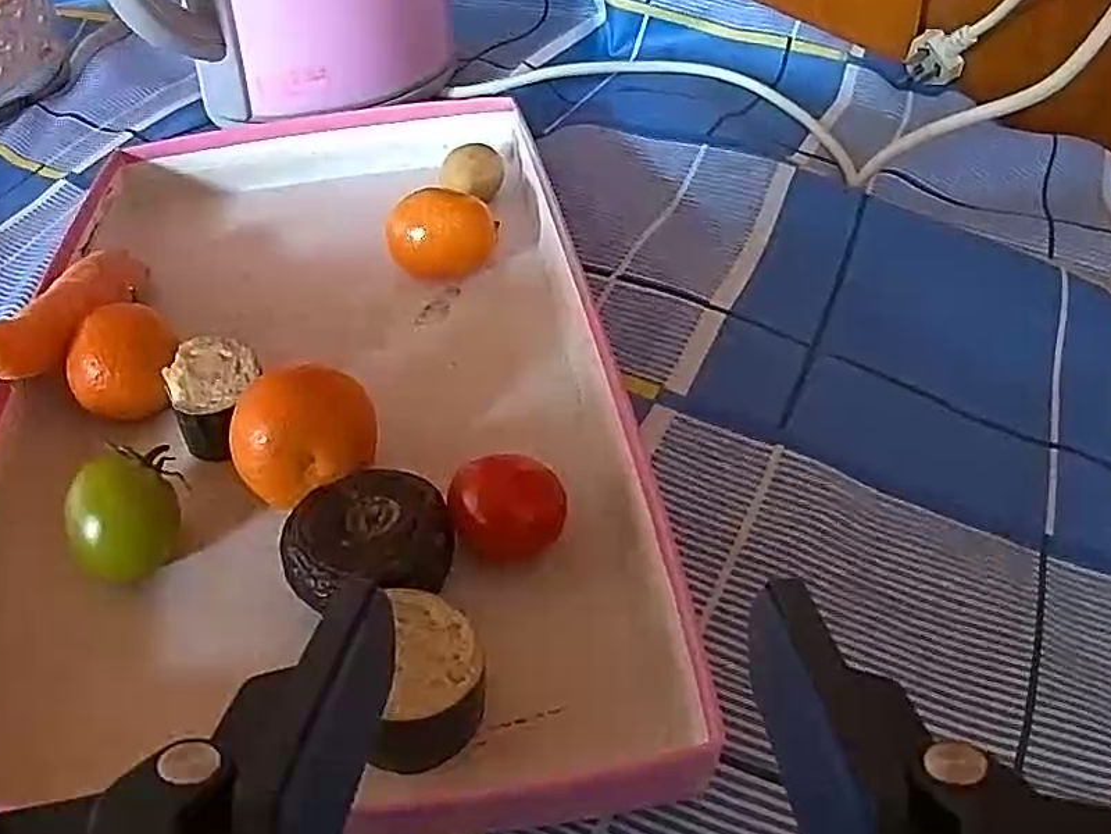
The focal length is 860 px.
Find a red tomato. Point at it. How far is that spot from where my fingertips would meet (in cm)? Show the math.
Where the fingertips would meet: at (576, 603), depth ≈ 12.9 cm
Red tomato: at (508, 506), depth ≈ 20.6 cm
Forward = object depth - fingertip depth = 20.6 - 12.9 = 7.7 cm
Right of the fingertips ≈ -1.6 cm
Down from the fingertips ≈ -0.3 cm
Distance = √(forward² + right² + down²) = √(7.7² + (-1.6)² + (-0.3)²) = 7.9 cm
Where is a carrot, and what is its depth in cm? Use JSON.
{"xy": [53, 314], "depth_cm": 23.5}
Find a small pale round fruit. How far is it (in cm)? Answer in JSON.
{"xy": [474, 171], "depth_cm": 33.4}
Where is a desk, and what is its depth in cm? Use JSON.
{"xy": [1072, 401], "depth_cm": 28.3}
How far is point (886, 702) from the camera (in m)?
0.086
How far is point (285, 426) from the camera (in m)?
0.210
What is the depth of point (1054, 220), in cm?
36.3
